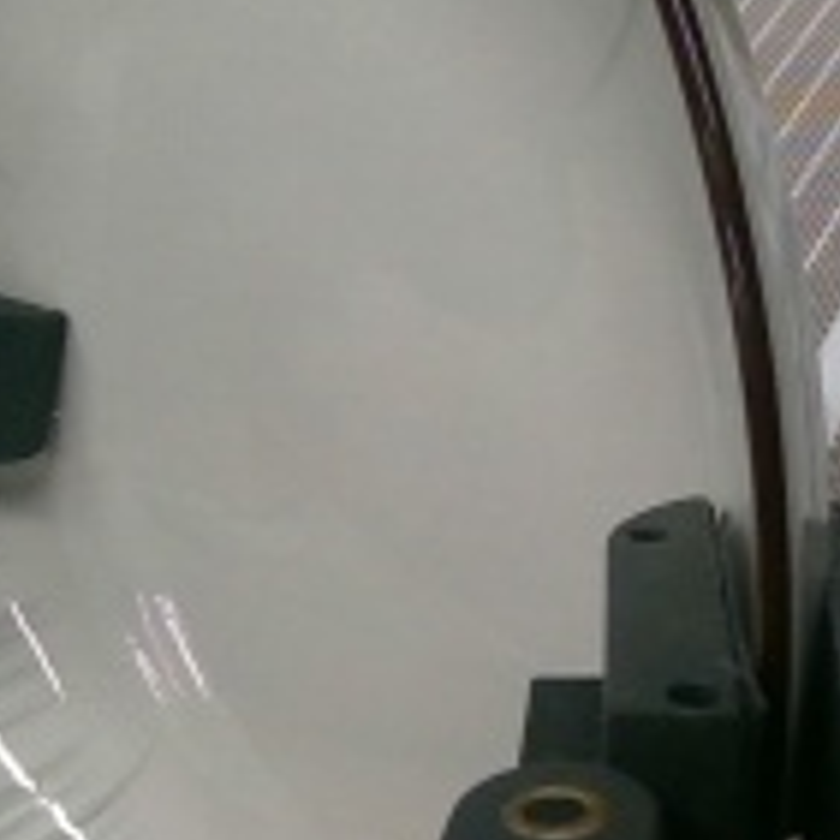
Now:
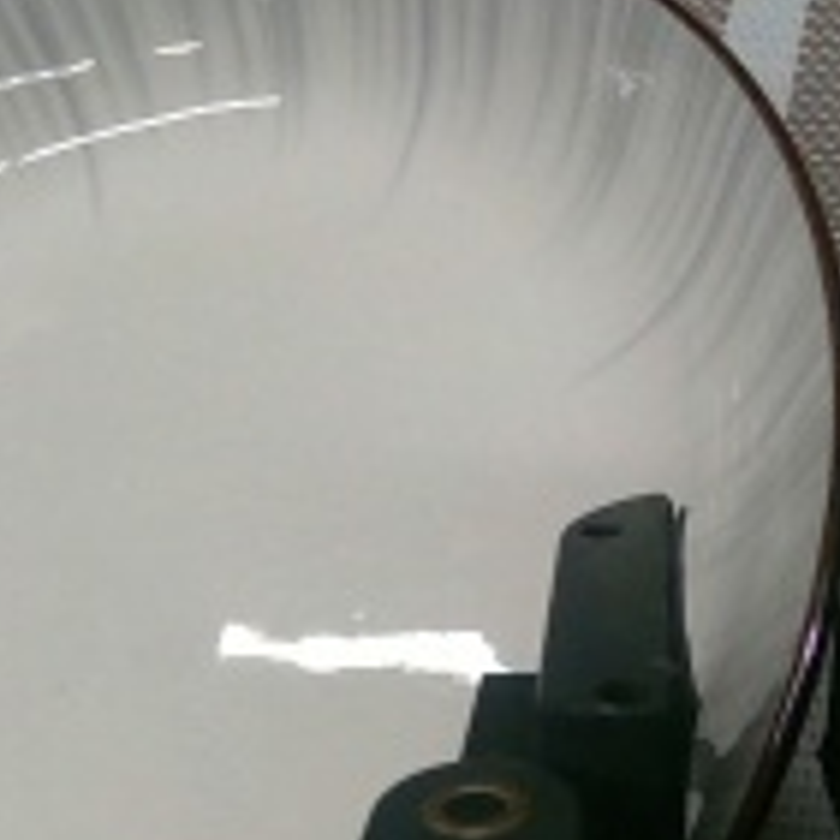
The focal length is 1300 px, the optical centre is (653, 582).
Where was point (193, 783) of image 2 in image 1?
hidden
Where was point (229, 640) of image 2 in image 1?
hidden
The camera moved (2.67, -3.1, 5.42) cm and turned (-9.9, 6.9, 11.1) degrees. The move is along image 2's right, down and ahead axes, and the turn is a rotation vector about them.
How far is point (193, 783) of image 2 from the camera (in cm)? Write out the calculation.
Same point in image 1: hidden, so can't triangulate
Estimated depth: about 12.9 cm
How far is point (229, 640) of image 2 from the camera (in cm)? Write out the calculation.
Same point in image 1: hidden, so can't triangulate
Estimated depth: about 14.0 cm
